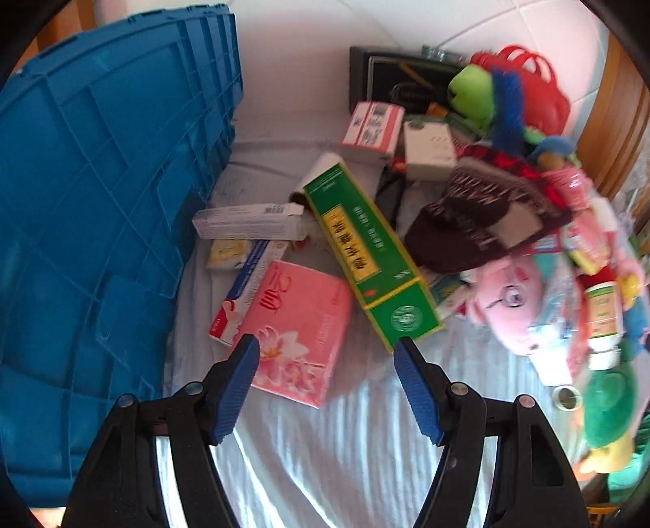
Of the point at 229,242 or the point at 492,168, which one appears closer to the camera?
the point at 492,168

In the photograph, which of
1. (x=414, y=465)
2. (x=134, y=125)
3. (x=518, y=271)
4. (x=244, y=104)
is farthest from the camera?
(x=244, y=104)

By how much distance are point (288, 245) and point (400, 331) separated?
0.156m

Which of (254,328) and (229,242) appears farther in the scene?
(229,242)

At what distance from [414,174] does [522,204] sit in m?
0.192

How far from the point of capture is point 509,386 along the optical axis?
0.660 feet

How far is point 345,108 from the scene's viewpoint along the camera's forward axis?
1.714ft

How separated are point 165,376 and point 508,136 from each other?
0.538 metres

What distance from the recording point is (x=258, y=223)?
271 mm

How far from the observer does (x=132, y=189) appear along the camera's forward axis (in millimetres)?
129

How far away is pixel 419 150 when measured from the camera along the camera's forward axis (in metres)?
0.314

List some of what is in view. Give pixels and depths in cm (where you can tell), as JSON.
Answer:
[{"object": "big blue plastic crate", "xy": [89, 211]}, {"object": "pink flowered box", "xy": [301, 325], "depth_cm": 20.1}, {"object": "long green box", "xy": [366, 248], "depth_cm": 21.5}]

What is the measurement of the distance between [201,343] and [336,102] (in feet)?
1.941

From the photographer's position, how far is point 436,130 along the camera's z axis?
1.060ft

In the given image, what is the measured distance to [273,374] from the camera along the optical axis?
0.181m

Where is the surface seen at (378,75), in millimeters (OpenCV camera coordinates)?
(102, -374, 351)

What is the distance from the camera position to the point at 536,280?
0.189m

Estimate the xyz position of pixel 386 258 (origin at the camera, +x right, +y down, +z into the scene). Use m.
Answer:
(0.053, -0.013, 0.205)
